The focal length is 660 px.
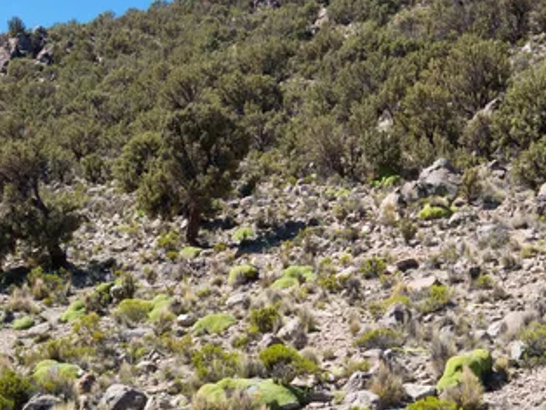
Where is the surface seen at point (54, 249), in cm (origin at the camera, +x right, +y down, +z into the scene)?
(-667, 135, 2147)

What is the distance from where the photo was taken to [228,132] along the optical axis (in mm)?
22971

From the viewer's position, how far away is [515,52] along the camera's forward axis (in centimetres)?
3006

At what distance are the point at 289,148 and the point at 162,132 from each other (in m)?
7.71

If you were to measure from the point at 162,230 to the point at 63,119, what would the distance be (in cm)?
2290

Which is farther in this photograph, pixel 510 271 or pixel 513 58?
pixel 513 58

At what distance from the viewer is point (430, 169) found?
2097 cm

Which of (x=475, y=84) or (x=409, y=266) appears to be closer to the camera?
(x=409, y=266)

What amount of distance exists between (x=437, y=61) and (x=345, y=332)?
1931 centimetres

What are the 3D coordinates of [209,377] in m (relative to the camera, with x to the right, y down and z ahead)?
(-1.05, 2.92, 11.51)

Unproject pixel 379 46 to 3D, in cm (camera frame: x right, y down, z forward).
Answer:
(591, -879, 3609)

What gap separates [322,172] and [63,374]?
14926mm

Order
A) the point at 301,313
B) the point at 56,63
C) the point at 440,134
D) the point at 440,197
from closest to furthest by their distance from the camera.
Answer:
the point at 301,313, the point at 440,197, the point at 440,134, the point at 56,63

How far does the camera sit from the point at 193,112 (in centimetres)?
2277

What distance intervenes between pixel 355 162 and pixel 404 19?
61.1 feet

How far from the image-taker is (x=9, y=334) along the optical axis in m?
16.7

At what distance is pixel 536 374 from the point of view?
9.56 meters

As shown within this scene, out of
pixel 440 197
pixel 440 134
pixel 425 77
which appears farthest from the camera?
pixel 425 77

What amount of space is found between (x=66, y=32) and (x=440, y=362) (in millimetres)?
63535

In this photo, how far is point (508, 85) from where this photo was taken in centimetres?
2556

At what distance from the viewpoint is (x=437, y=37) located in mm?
36424

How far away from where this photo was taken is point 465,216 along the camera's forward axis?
17.6 metres
